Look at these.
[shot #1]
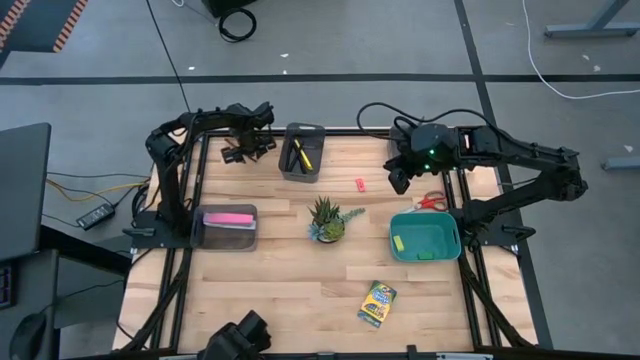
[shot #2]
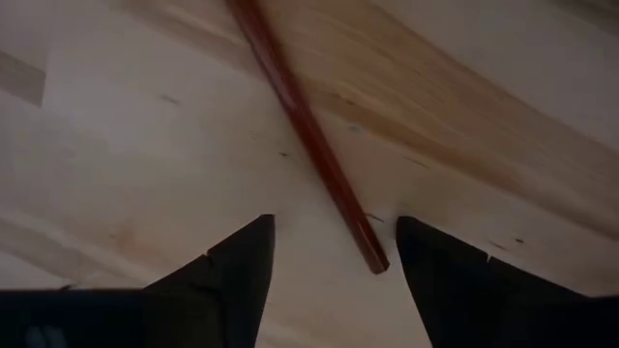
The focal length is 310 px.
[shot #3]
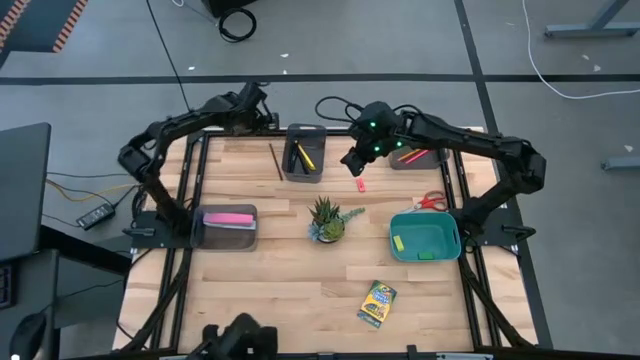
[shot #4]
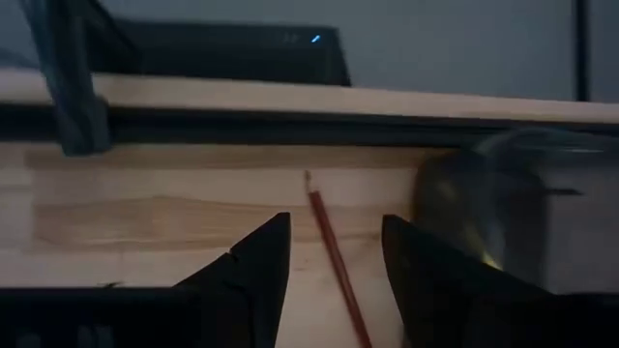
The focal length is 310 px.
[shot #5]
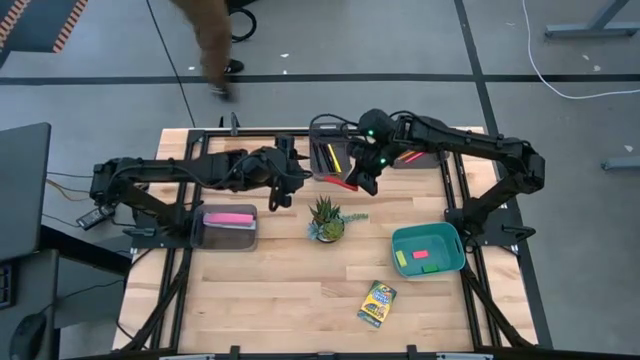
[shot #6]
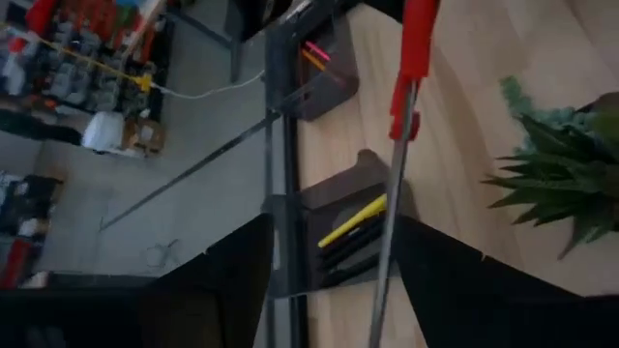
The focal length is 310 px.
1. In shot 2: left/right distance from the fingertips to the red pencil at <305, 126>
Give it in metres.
0.012 metres to the left.
